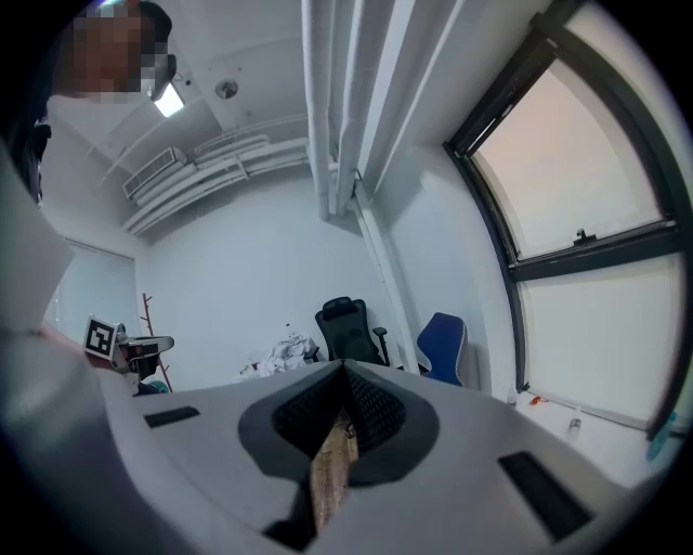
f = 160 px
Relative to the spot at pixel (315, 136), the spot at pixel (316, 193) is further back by 0.58 meters.
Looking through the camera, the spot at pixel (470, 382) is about 0.79 meters away.
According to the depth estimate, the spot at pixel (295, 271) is 1.65 meters from the camera.
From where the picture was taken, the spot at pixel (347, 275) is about 1.70 meters away.
